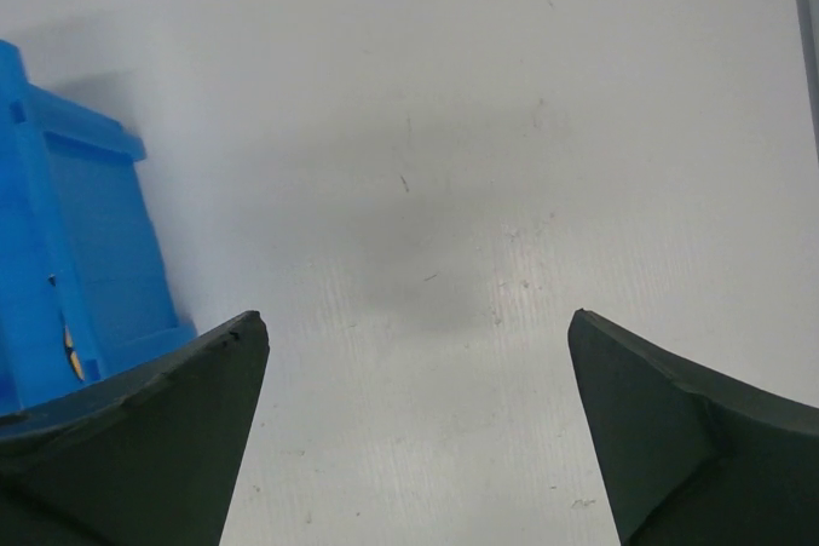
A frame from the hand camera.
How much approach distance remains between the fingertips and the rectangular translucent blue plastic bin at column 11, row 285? 14.1 cm.
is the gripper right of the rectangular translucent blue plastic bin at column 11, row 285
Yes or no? Yes.
